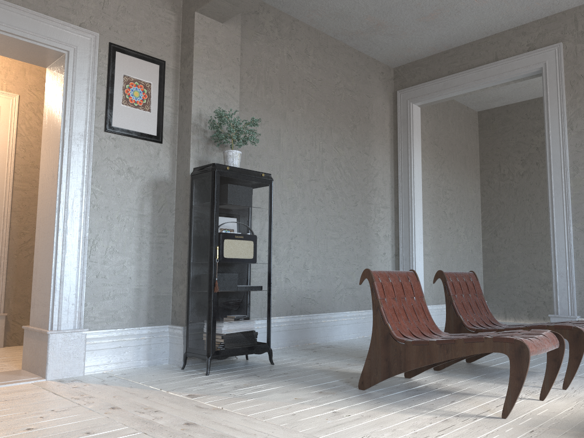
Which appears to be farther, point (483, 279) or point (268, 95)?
point (483, 279)

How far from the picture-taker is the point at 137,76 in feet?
12.7

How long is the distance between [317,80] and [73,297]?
3263 mm

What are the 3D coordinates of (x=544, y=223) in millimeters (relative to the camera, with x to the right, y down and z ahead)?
(3313, 61, 7259)

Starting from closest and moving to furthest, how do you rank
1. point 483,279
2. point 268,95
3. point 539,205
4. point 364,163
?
point 268,95, point 364,163, point 539,205, point 483,279

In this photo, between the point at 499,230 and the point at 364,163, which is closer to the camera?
the point at 364,163

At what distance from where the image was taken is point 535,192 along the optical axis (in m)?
7.38

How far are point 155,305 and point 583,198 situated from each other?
3945 mm

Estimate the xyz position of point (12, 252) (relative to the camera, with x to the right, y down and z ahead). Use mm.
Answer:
(-2842, 320, 4770)

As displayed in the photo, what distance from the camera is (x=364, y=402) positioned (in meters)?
2.69

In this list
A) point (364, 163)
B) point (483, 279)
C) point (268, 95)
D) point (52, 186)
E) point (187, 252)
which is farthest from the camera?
point (483, 279)

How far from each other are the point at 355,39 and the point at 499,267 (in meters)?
4.13

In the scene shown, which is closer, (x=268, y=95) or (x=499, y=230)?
(x=268, y=95)

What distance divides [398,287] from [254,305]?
1.16 meters

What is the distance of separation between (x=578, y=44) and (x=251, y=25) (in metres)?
3.16

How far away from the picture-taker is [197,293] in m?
3.59

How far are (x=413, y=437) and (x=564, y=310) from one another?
329 centimetres

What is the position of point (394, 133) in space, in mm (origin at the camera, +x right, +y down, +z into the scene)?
(1011, -1077, 6338)

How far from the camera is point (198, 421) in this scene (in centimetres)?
233

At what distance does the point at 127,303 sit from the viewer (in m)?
3.68

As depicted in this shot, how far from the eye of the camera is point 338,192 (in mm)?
5482

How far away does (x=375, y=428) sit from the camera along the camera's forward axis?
2.24 m

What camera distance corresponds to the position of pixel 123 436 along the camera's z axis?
2104mm
